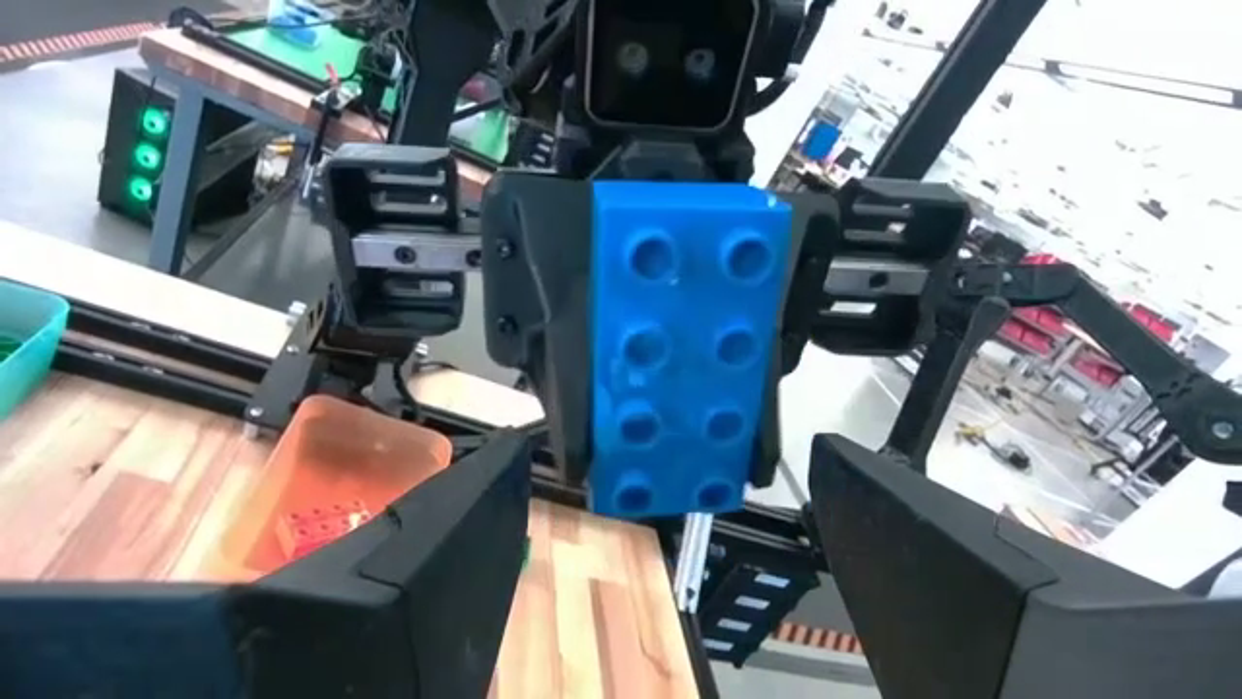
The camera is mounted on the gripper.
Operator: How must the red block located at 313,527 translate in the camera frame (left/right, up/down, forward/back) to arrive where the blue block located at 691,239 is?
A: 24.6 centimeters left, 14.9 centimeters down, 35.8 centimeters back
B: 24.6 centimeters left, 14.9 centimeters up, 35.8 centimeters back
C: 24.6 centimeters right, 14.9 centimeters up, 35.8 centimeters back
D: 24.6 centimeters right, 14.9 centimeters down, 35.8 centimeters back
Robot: C
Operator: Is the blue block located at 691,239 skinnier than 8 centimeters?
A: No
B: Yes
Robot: B
